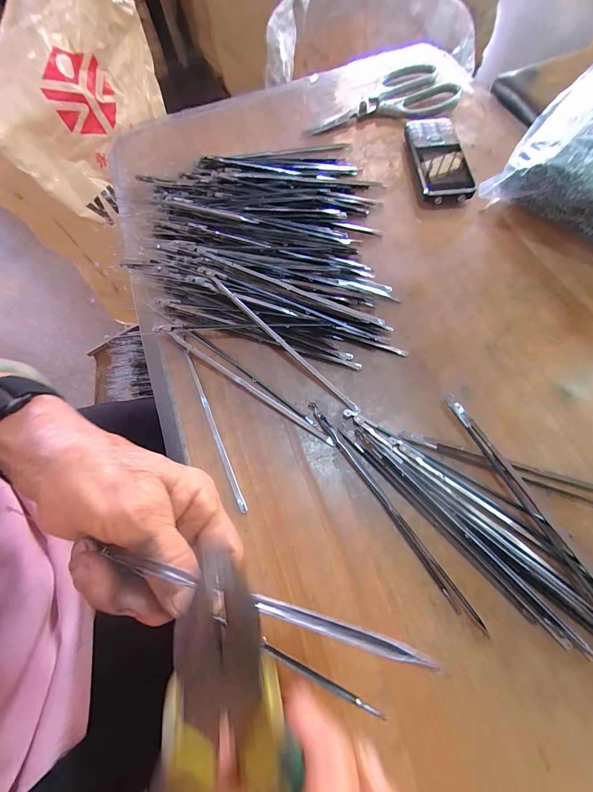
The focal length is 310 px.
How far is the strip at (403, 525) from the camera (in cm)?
22.6
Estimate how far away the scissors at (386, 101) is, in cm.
39.3
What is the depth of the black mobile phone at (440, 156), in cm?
34.8
